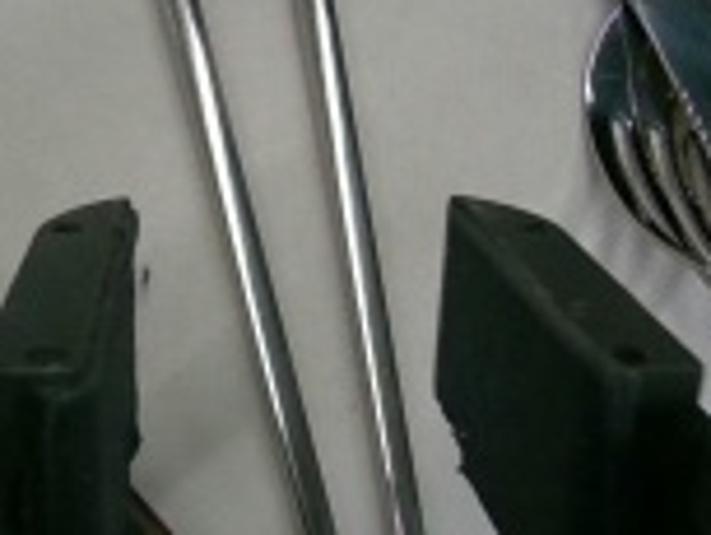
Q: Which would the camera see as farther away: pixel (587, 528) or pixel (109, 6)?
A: Pixel (109, 6).
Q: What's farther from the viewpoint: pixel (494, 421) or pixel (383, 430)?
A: Pixel (383, 430).
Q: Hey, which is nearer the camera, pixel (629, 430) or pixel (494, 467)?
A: Pixel (629, 430).
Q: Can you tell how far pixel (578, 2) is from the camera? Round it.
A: Approx. 7 in.
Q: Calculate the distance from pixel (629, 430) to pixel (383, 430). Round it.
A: Approx. 3 in.
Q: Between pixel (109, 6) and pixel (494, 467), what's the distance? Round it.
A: Approx. 4 in.
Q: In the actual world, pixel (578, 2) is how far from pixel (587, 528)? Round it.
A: Approx. 5 in.
